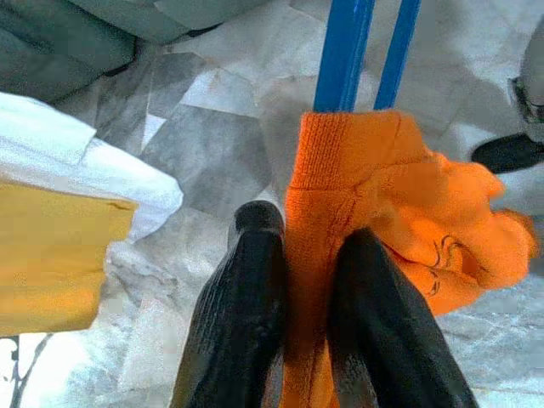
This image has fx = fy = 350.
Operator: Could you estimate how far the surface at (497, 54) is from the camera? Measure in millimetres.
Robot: Depth: 684 millimetres.
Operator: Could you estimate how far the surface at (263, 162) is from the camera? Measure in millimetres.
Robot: Depth: 910 millimetres.
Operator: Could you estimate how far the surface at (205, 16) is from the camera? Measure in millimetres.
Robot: Depth: 955 millimetres.
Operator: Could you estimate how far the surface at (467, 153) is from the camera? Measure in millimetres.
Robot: Depth: 678 millimetres.
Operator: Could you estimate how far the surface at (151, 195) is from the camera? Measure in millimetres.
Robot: Depth: 943 millimetres.
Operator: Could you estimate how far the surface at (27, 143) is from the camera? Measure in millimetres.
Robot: Depth: 698 millimetres.
